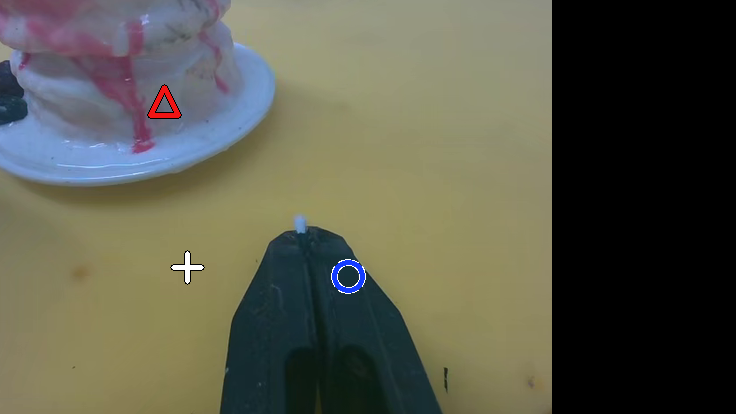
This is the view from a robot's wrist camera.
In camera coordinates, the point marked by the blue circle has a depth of 74mm.
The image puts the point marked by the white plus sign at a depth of 108mm.
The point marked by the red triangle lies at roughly 119mm from the camera.
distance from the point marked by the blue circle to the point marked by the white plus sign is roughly 55mm
